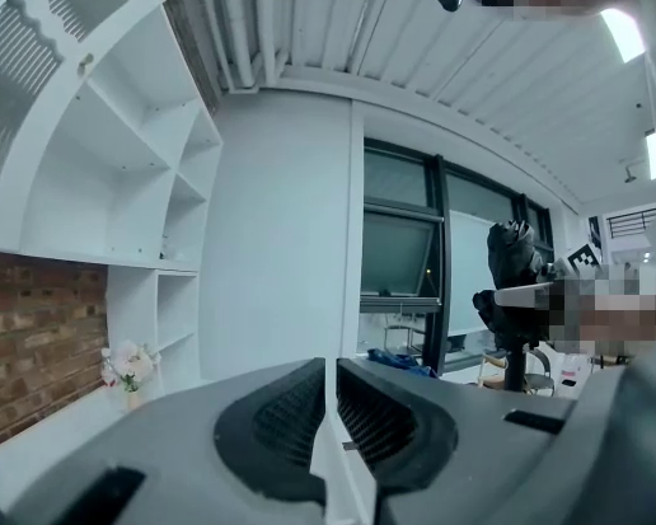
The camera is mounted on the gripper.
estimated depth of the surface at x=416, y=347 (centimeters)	227.3
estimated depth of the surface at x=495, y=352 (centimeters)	194.0
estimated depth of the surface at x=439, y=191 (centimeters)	170.2
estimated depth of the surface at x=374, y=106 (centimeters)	130.9
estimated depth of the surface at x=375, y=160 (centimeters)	177.7
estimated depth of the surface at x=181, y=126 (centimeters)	49.1
